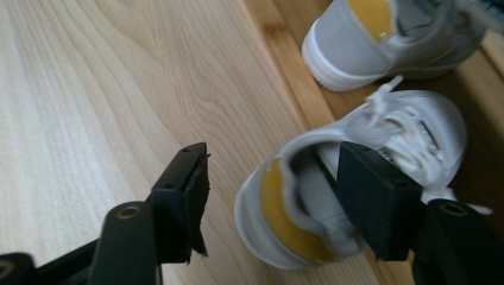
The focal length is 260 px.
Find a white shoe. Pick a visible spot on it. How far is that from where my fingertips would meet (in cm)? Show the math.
Where the fingertips would meet: at (272, 157), depth: about 11.2 cm
White shoe: at (375, 39), depth: about 15.8 cm
Forward = object depth - fingertip depth = 15.8 - 11.2 = 4.6 cm
Right of the fingertips: about 6.7 cm
Down from the fingertips: about -7.0 cm
Straight-line distance = sqrt(forward^2 + right^2 + down^2) = sqrt(4.6^2 + 6.7^2 + (-7.0)^2) = 10.7 cm
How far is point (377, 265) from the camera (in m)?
0.172
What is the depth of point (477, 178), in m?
0.207
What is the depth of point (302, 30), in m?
0.218
